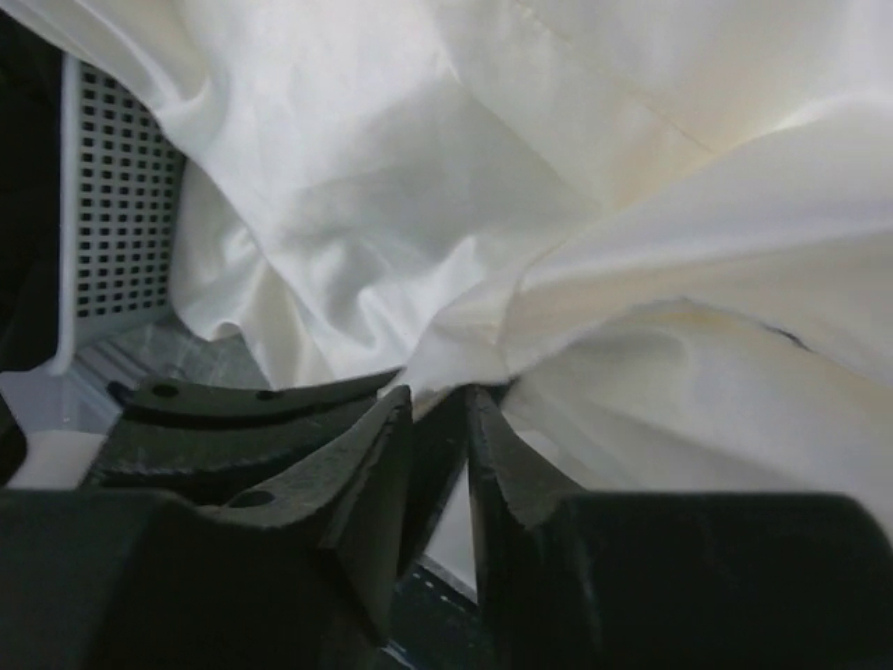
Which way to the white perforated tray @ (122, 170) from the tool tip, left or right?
left
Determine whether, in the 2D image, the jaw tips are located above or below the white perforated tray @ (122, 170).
below
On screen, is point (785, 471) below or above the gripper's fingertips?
below
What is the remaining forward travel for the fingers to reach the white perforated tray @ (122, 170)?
267mm
